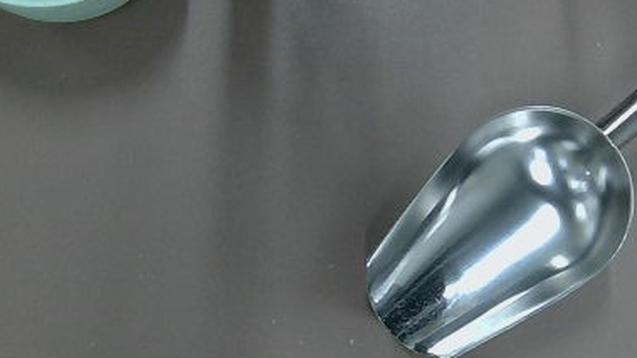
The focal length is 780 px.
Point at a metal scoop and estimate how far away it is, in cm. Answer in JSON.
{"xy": [520, 217], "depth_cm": 41.2}
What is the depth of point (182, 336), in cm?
42.3
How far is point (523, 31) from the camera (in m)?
0.456
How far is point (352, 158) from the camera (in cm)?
44.1
